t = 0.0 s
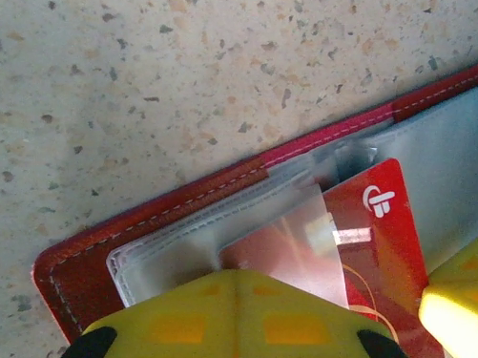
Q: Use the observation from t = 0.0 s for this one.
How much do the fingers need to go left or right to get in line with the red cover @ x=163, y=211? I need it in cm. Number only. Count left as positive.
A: +1.7
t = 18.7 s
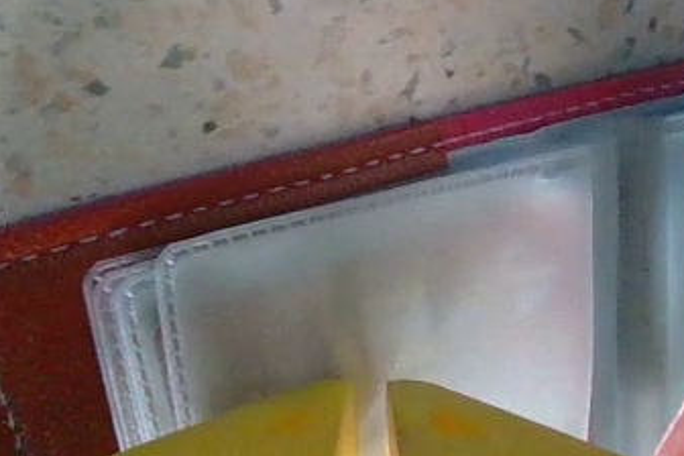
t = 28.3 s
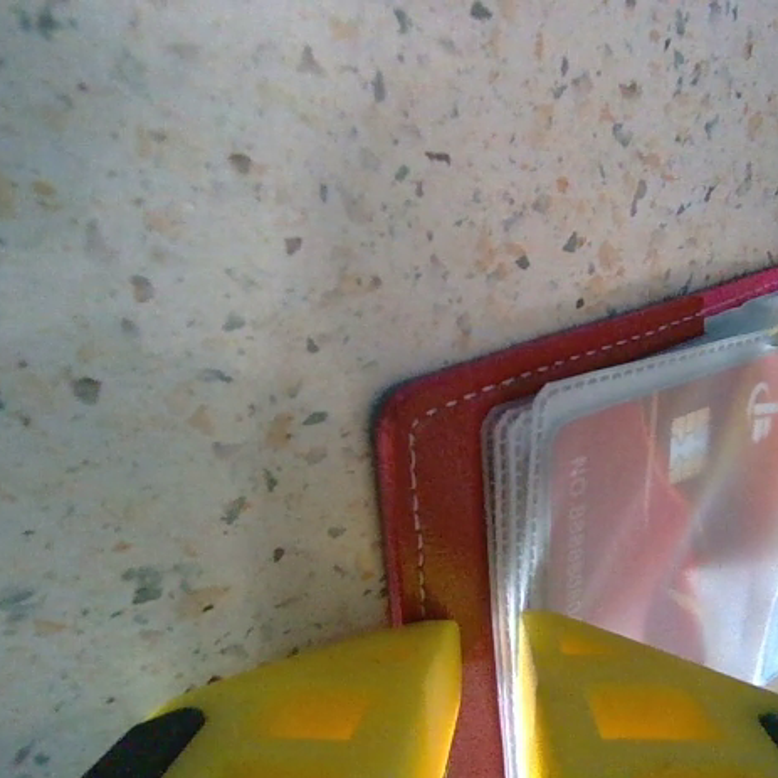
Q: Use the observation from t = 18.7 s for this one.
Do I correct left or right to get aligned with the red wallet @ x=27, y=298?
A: left
